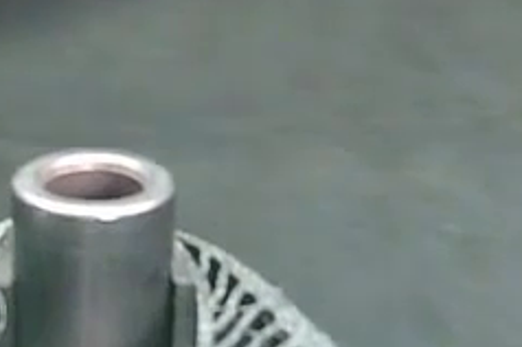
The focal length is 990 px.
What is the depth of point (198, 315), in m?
0.114
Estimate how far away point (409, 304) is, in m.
0.231
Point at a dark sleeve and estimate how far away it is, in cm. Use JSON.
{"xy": [93, 343], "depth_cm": 11.8}
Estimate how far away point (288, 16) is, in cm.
27.2
